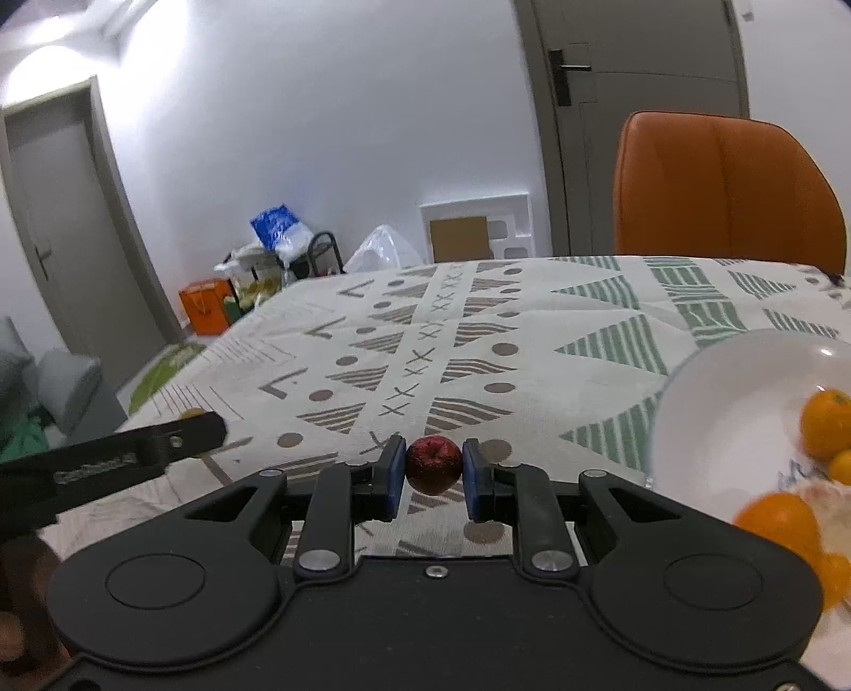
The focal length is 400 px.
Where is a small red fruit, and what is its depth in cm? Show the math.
Location: (432, 459)
Edges: (433, 435), (433, 495)
Apparent size = 495 - 435 = 60 px
Physical size ≈ 1.9 cm
Distance = focal length * physical size / apparent size = 400 * 1.9 / 60 = 12.7 cm
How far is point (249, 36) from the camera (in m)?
1.300
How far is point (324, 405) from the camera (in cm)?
26.7
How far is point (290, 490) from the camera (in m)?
0.087
